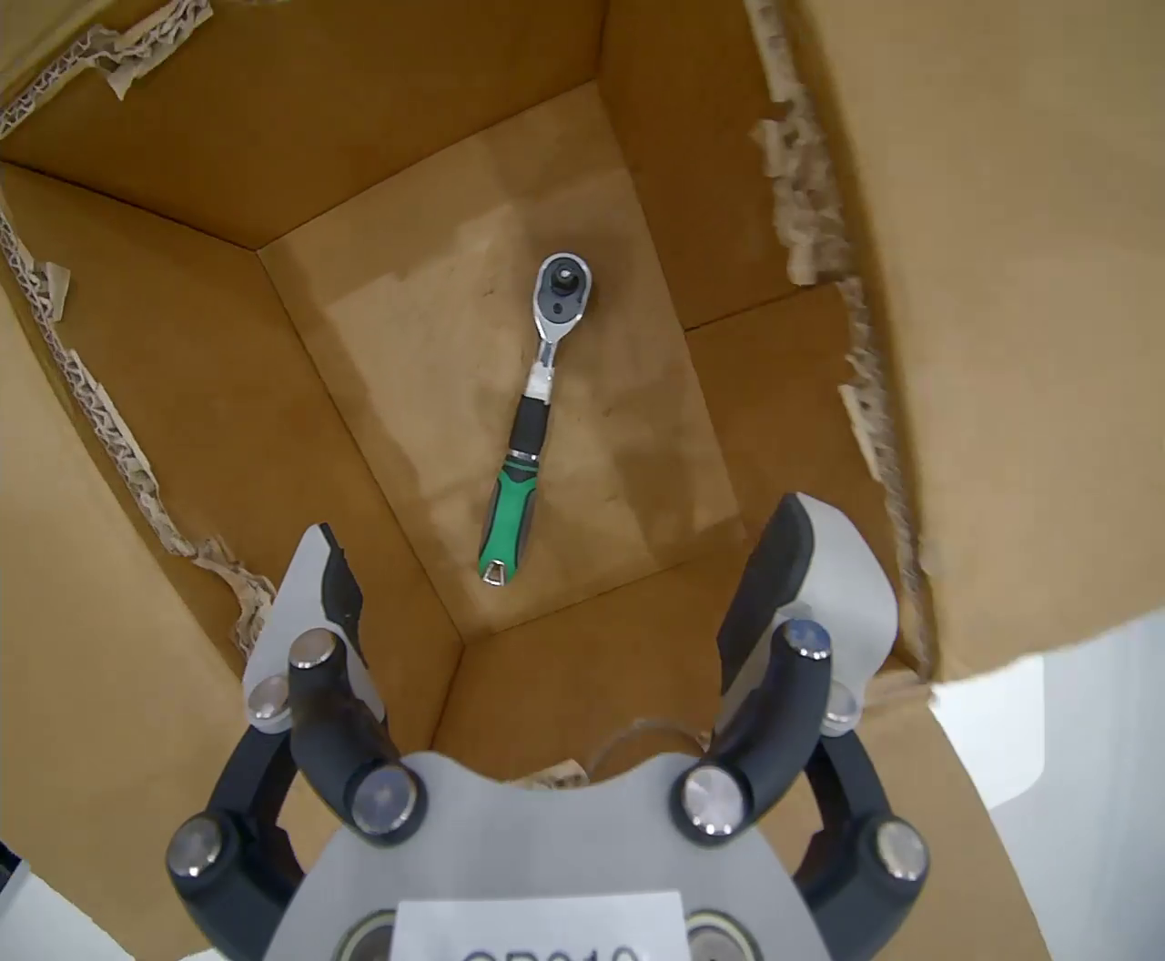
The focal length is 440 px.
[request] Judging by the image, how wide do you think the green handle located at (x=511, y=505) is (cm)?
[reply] 2.9
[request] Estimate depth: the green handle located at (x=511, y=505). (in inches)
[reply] 11.4
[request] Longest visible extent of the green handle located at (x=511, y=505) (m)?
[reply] 0.089
